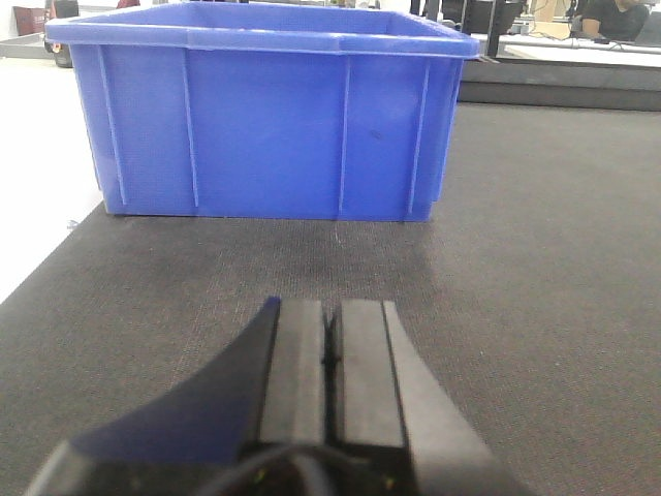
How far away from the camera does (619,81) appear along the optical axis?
102.7cm

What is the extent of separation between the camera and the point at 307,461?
0.07m

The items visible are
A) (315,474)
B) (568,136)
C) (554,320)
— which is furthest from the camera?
(568,136)

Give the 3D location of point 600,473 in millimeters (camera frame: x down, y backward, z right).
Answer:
(120, -247, 136)

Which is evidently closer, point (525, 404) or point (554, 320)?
point (525, 404)

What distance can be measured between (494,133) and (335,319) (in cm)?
79.6

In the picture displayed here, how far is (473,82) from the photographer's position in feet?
3.38

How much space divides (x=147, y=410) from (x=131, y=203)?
0.43 metres

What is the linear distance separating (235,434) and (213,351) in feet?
0.83

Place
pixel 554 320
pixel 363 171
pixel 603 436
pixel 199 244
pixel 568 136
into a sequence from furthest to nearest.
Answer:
pixel 568 136
pixel 363 171
pixel 199 244
pixel 554 320
pixel 603 436

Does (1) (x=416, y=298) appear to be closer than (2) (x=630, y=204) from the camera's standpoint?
Yes

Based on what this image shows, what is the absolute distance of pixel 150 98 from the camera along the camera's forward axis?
0.43 meters

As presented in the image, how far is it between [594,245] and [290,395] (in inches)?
18.71

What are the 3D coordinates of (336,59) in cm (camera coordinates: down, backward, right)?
(-13.6, -41.8, 1.5)

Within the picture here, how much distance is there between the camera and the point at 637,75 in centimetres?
102.4

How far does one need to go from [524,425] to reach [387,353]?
0.22 m

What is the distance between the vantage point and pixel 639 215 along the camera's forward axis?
0.55 meters

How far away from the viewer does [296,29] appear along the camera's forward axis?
0.83m

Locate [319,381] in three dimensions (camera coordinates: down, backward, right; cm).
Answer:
(2.6, -8.6, 0.0)

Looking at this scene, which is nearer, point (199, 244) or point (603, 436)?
point (603, 436)

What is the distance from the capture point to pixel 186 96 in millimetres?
425

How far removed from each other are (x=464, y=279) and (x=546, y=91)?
782mm

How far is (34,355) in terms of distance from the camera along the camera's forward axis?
0.999ft
